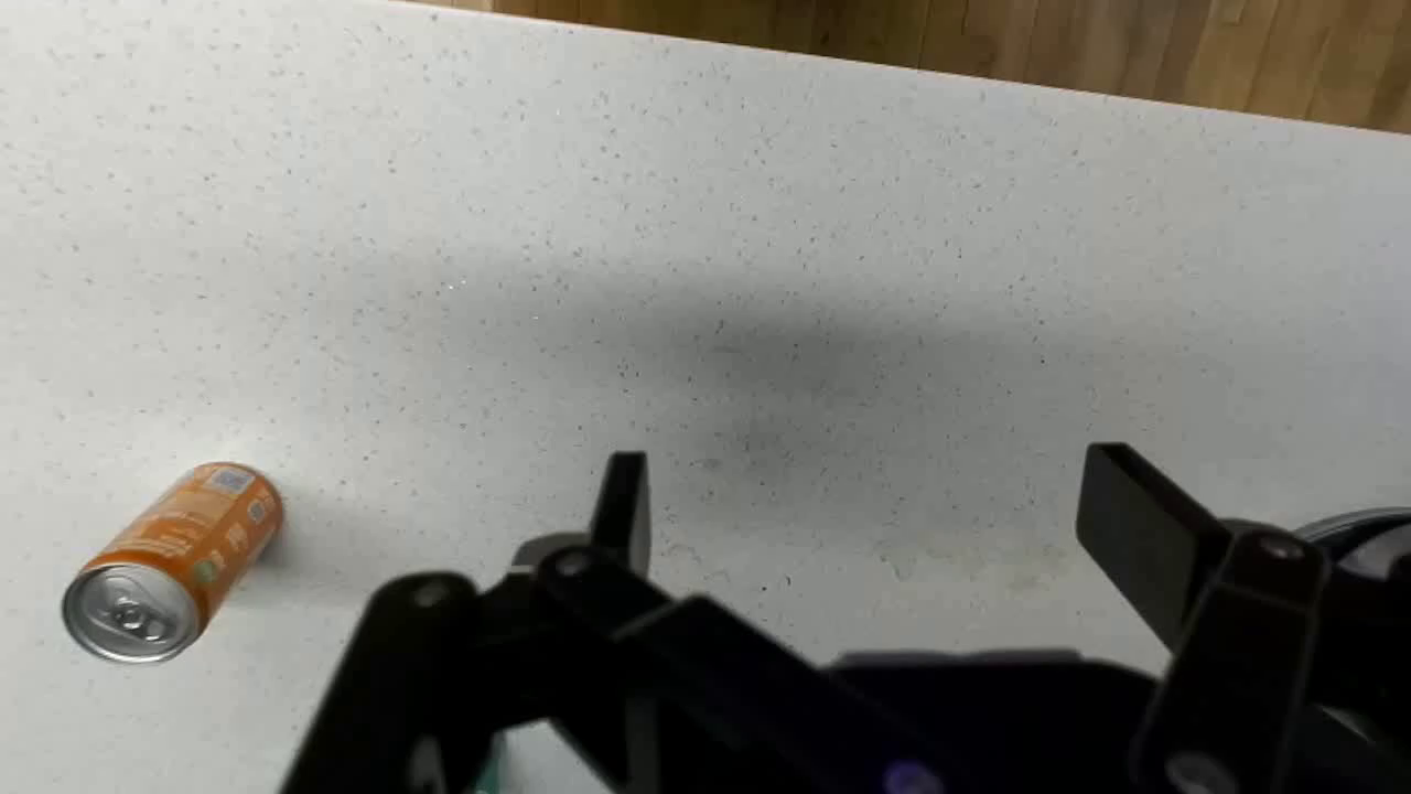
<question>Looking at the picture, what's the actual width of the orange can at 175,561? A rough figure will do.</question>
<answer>57 mm</answer>
